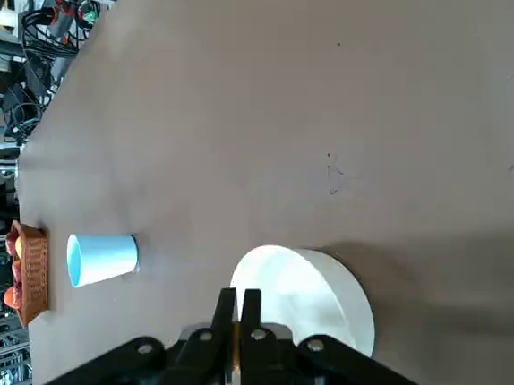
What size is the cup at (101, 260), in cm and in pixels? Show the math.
Real span ≈ 10.1 cm
Endpoints: (67, 260), (137, 260)
Apparent span = 137 − 67 = 70 px
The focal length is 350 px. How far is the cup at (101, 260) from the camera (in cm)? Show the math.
Depth = focal length × real span / apparent span = 350 × 10.1 / 70 = 50.5 cm
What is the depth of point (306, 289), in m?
0.276
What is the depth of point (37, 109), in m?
1.060
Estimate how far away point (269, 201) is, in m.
0.315
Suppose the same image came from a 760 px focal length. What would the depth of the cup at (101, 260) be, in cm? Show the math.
Depth = focal length × real span / apparent span = 760 × 10.1 / 70 = 109.7 cm
